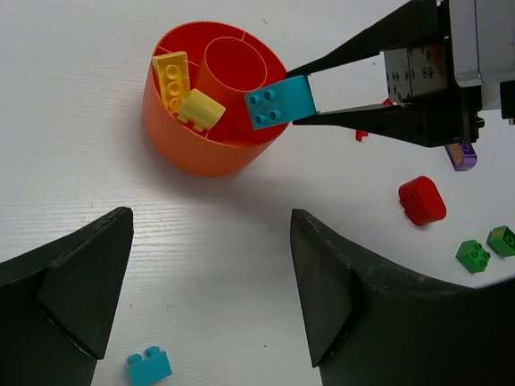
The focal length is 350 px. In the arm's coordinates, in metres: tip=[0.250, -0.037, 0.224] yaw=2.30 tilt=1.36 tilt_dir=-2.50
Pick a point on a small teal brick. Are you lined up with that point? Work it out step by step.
Small teal brick: at (286, 101)
Where the gripper would land if lowered straight down: (137, 288)
Error right in the image ≈ 0.076 m
Error up in the image ≈ 0.120 m
Image right, in the arm's axes = (cos(yaw), sin(yaw)) = (cos(2.30), sin(2.30)) = (-0.666, 0.746)
Image up, in the arm's axes = (-sin(yaw), cos(yaw)) = (-0.746, -0.666)
Move = error right · image right + error up · image up = 0.076 · (-0.666, 0.746) + 0.120 · (-0.746, -0.666) = (-0.140, -0.023) m
New position = tip + move = (0.250, -0.037) + (-0.140, -0.023) = (0.110, -0.060) m
Distance to move = √((-0.140)² + (-0.023)²) = 0.142 m
Lined up (within 0.02 m)? 0.142 ≥ 0.02, so no
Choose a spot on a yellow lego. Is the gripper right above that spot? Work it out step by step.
Yellow lego: at (198, 109)
Where the gripper would land if lowered straight down: (137, 288)
Error right in the image ≈ 0.019 m
Error up in the image ≈ 0.126 m
Image right, in the arm's axes = (cos(yaw), sin(yaw)) = (cos(2.30), sin(2.30)) = (-0.666, 0.746)
Image up, in the arm's axes = (-sin(yaw), cos(yaw)) = (-0.746, -0.666)
Move = error right · image right + error up · image up = 0.019 · (-0.666, 0.746) + 0.126 · (-0.746, -0.666) = (-0.107, -0.070) m
New position = tip + move = (0.250, -0.037) + (-0.107, -0.070) = (0.143, -0.107) m
Distance to move = √((-0.107)² + (-0.070)²) = 0.128 m
Lined up (within 0.02 m)? 0.128 ≥ 0.02, so no
